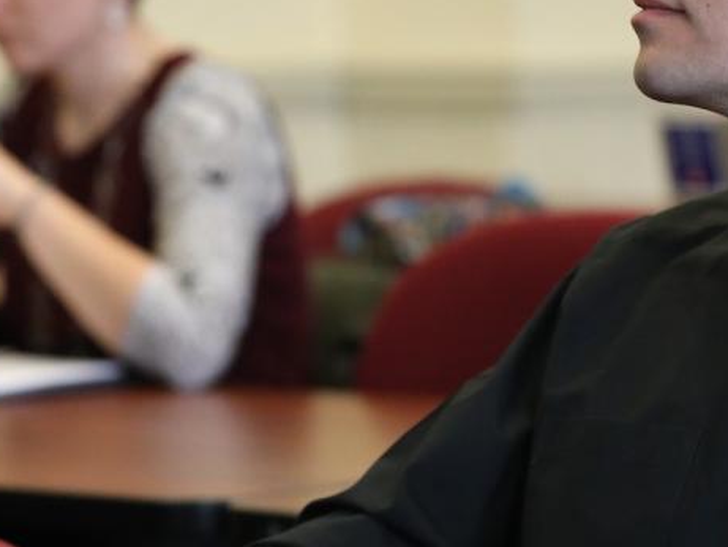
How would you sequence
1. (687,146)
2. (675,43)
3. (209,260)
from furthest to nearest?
1. (687,146)
2. (209,260)
3. (675,43)

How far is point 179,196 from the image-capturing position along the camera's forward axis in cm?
342

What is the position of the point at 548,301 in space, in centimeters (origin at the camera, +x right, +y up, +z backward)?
(13, -2, -192)

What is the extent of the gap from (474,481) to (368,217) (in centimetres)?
240

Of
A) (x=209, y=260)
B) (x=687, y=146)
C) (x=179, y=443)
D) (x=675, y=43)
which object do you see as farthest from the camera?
(x=687, y=146)

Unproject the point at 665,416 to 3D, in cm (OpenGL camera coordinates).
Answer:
(19, -9, -177)

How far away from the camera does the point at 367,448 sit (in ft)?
8.95

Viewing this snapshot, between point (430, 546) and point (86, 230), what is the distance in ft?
5.12

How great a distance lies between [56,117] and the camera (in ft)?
12.0

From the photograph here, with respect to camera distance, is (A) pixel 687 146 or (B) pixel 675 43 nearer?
(B) pixel 675 43

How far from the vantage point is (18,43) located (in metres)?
3.52

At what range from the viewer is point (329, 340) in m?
3.96

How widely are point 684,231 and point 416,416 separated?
1.10m

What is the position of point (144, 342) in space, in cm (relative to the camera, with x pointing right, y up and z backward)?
(-26, -8, -329)

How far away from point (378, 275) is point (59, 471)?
1511 millimetres

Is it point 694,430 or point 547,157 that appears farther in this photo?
point 547,157

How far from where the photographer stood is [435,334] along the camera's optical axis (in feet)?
10.6

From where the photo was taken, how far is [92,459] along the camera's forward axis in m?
2.70

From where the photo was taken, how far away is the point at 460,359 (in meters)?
3.22

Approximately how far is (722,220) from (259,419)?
1.20m

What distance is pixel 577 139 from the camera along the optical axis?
6082mm

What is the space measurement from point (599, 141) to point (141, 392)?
9.78 ft
